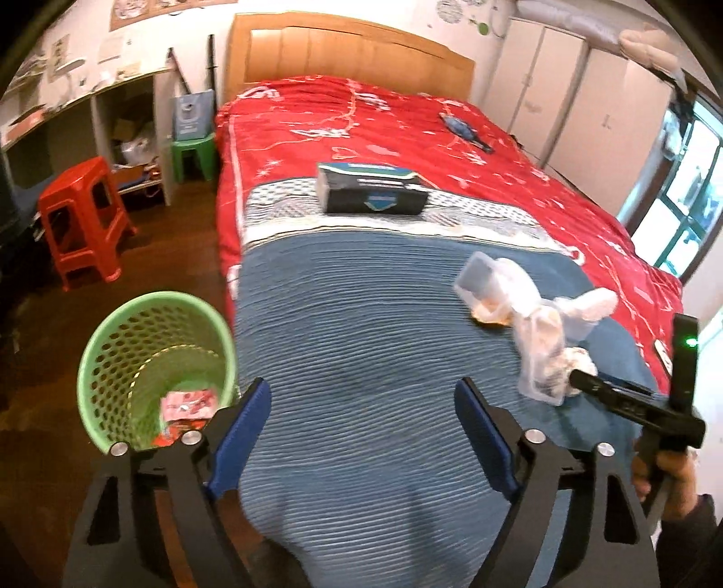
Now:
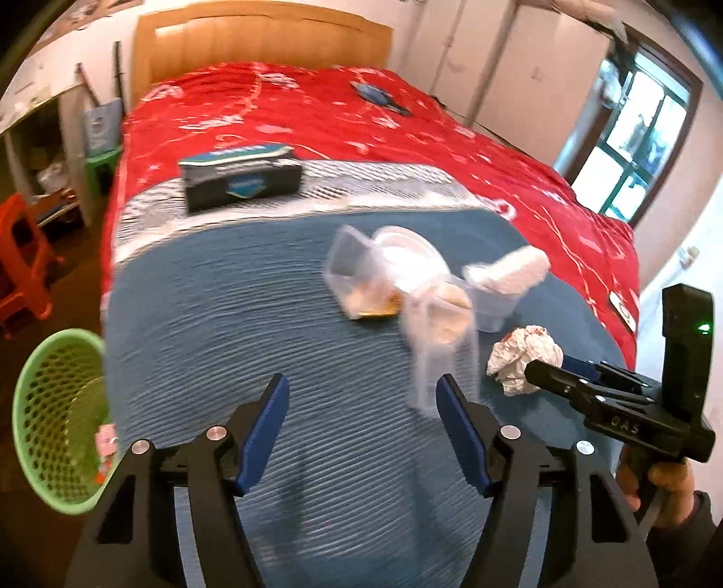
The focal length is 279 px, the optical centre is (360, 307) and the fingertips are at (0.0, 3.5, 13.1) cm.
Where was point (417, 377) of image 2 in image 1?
[524, 373]
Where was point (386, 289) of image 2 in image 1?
[505, 305]
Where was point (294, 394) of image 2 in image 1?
[442, 371]
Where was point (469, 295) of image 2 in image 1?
[561, 318]
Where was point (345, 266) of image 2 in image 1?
[472, 283]
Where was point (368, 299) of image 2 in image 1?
[491, 311]
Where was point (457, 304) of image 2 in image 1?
[556, 323]
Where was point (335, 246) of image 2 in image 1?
[466, 266]
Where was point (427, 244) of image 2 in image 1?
[527, 277]
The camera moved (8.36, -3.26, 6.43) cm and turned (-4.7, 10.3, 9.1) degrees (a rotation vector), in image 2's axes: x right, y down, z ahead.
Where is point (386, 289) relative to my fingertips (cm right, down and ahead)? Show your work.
Same point in image 1: (505, 305)
Lens distortion: too large to triangulate
Depth ≈ 24.2 cm
Right of the camera = (x − centre x) × depth / focal length = (386 − 360) × 24.2 / 279 = 2.3 cm
Down from the camera = (y − centre y) × depth / focal length = (289 − 307) × 24.2 / 279 = -1.6 cm
From the fingertips = (right, down, depth) − fingertips = (2.3, -1.6, 24.2) − (0.0, 3.5, 13.1) = (2.3, -5.1, 11.1) cm
Between the fingers? no
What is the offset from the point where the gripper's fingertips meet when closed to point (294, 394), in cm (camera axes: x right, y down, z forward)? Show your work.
Same point in image 1: (442, 371)
Lens distortion: too large to triangulate
Depth ≈ 19.0 cm
Right of the camera ≈ -4.8 cm
Down from the camera ≈ 6.2 cm
From the fingertips = (right, down, depth) − fingertips = (-4.8, 6.2, 19.0) − (0.0, 3.5, 13.1) = (-4.8, 2.7, 5.9) cm
Between the fingers? no
